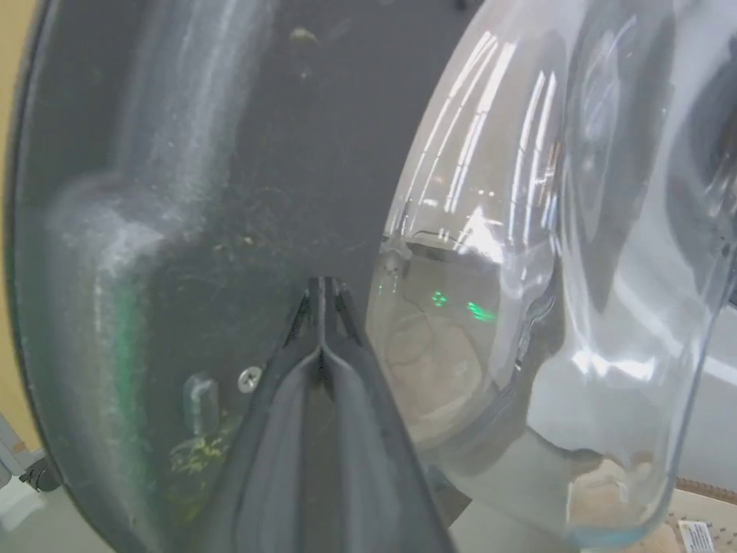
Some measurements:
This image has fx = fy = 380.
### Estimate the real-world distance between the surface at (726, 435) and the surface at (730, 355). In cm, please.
11.3 cm.

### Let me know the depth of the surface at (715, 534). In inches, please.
16.3 in.

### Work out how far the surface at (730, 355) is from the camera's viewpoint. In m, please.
0.446 m.

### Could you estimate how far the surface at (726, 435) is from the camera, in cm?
47.9 cm.

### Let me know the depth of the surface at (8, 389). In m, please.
0.393 m.

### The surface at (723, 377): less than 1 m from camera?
Yes.

